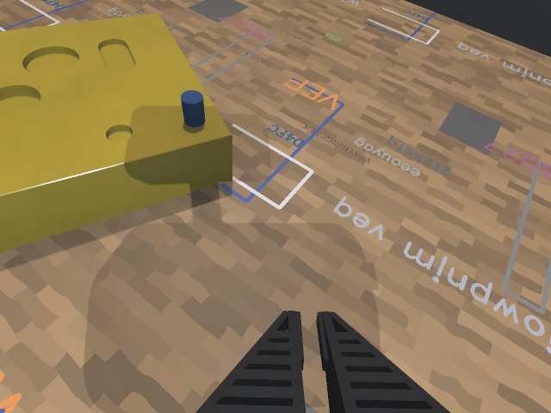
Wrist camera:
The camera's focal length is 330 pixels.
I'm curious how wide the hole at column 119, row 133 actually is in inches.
0.6

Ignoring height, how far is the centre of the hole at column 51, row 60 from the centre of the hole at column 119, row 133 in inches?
3.7

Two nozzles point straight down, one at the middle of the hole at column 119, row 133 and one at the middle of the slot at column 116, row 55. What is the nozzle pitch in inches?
3.3

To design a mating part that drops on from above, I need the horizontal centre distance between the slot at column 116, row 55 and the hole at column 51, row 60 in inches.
1.7

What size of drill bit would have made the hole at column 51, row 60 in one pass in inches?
1.4

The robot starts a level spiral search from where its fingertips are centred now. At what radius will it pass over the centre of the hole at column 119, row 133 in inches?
6.2

